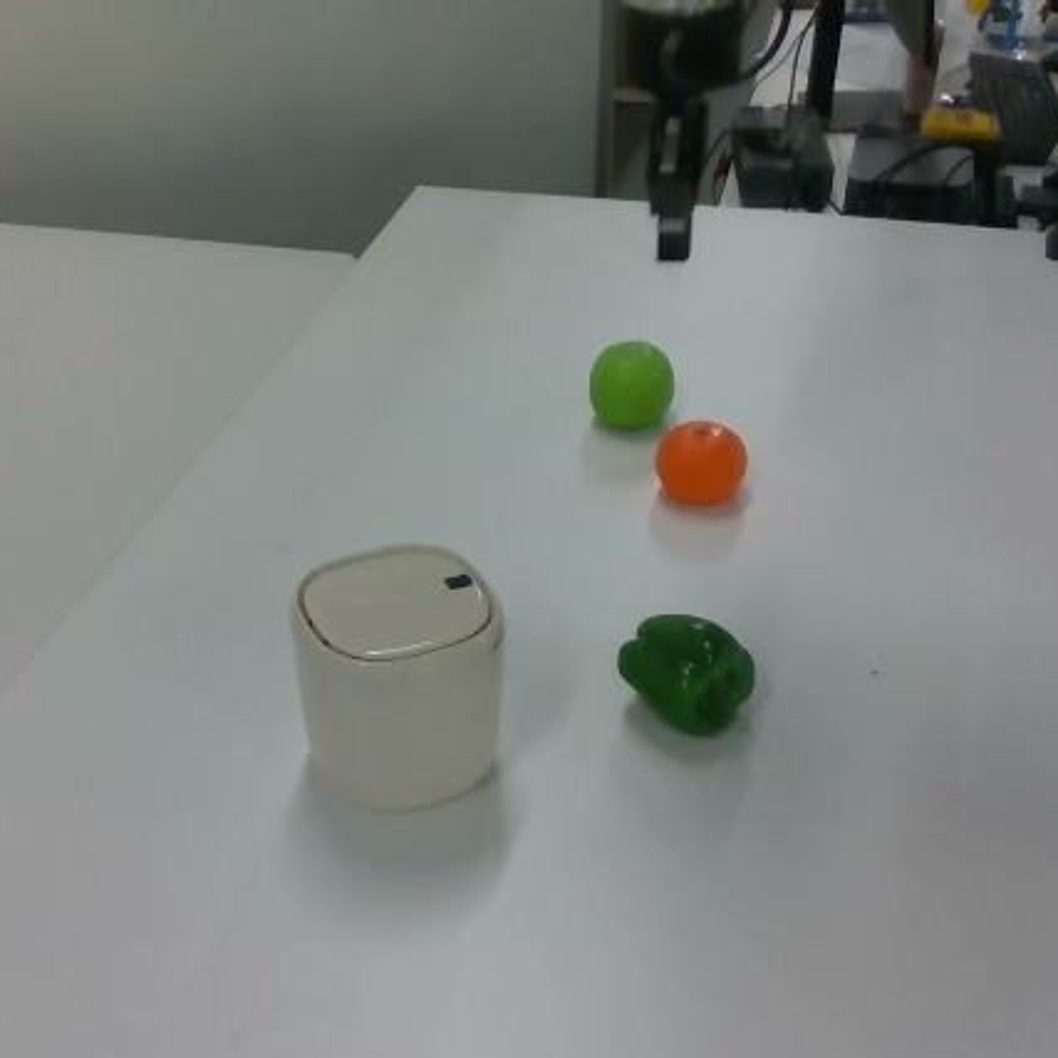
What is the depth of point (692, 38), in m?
0.94
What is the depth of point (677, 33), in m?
0.95
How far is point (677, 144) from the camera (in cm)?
97.2
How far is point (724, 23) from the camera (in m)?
0.94
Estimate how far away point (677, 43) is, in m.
0.94
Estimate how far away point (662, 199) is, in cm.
100.0
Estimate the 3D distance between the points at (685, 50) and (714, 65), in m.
0.02
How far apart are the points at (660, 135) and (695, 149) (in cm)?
3.6
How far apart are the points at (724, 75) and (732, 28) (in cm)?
2.8
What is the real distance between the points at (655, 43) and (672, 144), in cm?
6.4
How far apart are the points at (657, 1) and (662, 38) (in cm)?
2.5
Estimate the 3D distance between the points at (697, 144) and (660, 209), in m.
0.05
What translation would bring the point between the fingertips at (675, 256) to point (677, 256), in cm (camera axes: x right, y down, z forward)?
-0.1, 0.3, -1.3
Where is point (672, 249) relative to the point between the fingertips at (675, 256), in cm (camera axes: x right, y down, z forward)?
-0.5, -0.2, -1.6
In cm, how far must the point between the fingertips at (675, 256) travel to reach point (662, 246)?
2.1
